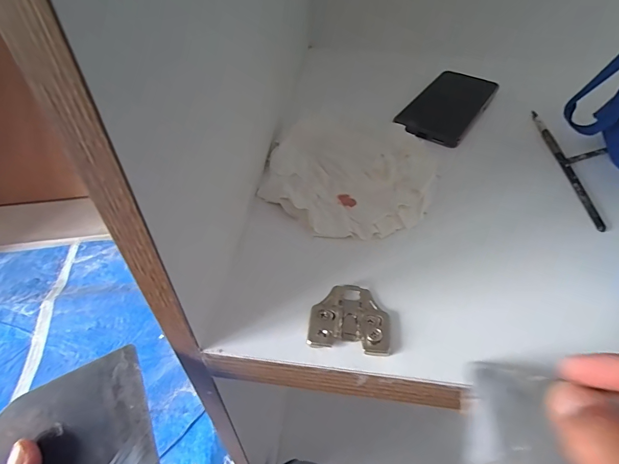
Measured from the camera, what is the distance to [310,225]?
1.002 ft

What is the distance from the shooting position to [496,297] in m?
0.28

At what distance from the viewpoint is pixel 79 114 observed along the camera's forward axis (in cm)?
11.7

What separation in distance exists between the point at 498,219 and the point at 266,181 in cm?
21.4

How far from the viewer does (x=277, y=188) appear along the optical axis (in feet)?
1.09

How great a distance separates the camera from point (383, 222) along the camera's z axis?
1.004ft

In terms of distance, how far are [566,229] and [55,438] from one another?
16.11 inches

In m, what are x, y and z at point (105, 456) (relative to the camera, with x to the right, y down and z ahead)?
(-0.122, 0.134, 0.217)

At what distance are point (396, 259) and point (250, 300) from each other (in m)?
0.12

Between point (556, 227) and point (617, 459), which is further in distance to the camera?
point (556, 227)

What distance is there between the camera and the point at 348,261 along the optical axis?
0.29m

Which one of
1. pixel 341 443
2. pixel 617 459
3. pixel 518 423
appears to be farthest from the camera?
pixel 341 443

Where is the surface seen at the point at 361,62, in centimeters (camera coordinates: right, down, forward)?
(9.7, -31.5, 67.2)

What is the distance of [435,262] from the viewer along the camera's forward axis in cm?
29.6

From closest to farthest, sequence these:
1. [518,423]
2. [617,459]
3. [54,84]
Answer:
[54,84]
[617,459]
[518,423]

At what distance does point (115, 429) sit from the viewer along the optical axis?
21.9 cm

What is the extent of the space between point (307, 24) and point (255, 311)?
1.656 ft

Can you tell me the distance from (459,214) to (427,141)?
0.360ft

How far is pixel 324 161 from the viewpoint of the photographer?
35.5 centimetres

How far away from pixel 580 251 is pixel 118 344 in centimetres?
98.7

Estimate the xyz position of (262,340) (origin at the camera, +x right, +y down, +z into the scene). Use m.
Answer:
(-0.031, 0.071, 0.238)

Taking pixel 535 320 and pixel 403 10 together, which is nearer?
pixel 535 320

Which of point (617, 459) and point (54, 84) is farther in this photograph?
point (617, 459)
